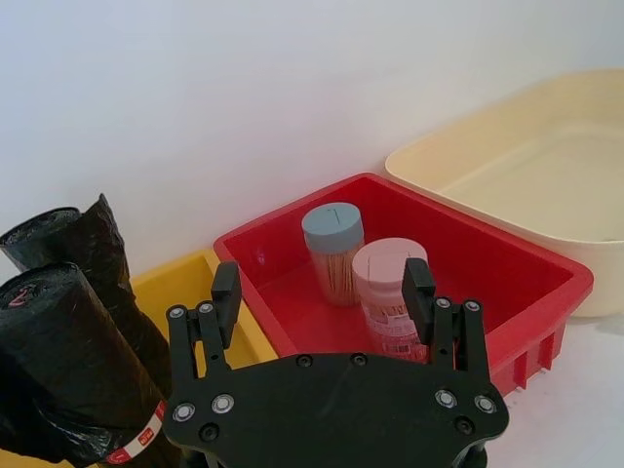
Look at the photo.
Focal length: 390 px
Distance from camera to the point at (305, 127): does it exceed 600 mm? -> no
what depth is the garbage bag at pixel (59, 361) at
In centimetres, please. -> about 15.9 cm
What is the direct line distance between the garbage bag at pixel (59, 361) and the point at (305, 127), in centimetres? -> about 28.8 cm
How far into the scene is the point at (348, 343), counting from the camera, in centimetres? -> about 31.1 cm
